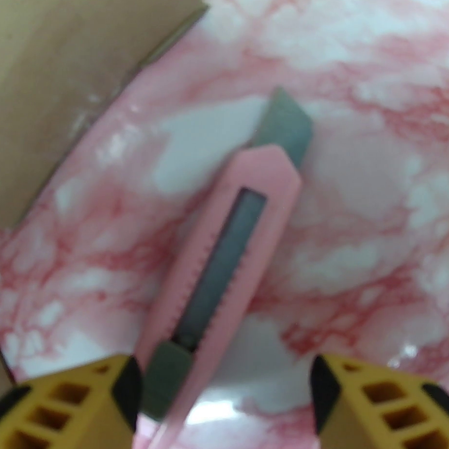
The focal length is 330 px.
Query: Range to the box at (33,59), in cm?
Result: The camera is 7.4 cm from the box at (33,59).
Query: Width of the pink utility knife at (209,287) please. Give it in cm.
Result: About 2.7 cm, judging by the image.
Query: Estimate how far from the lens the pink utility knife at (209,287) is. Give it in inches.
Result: The camera is 3.9 in from the pink utility knife at (209,287).
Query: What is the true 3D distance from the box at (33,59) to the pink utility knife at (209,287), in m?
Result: Somewhere around 0.090 m.
